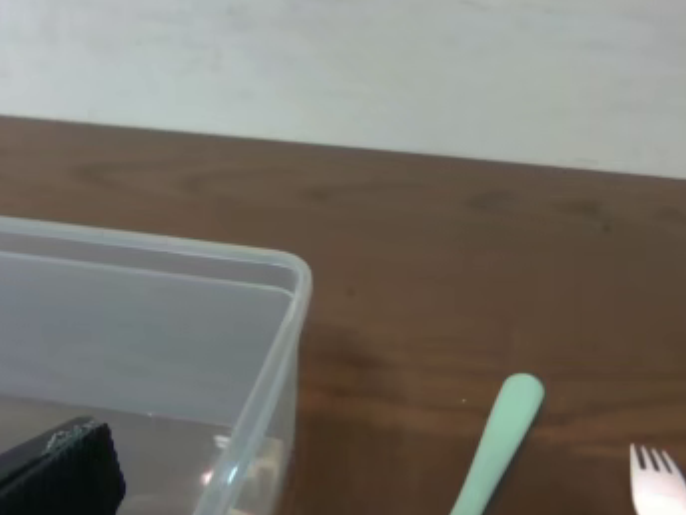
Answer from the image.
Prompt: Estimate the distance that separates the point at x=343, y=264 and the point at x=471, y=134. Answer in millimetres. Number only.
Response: 203

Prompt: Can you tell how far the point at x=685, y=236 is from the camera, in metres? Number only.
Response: 0.482

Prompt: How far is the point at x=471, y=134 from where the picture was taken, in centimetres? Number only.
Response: 57.2

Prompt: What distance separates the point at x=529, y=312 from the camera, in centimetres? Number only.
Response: 40.5

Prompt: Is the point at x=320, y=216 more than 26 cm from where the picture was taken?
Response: yep

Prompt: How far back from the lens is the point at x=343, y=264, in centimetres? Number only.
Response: 45.0

